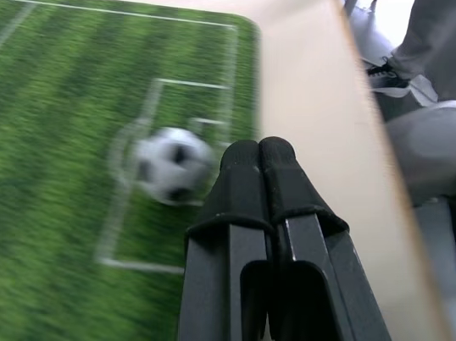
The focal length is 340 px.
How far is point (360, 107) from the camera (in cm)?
15.5
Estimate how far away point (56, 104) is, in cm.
13.6
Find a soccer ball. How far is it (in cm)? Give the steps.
Position in the image: (175, 159)
Edge pixels: (147, 193), (193, 133)
Apparent size = √((193 − 147)² + (193 − 133)²) = 76 px
Physical size ≈ 2.4 cm
Depth = focal length × physical size / apparent size = 340 × 2.4 / 76 = 10.7 cm
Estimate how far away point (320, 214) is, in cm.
6.6
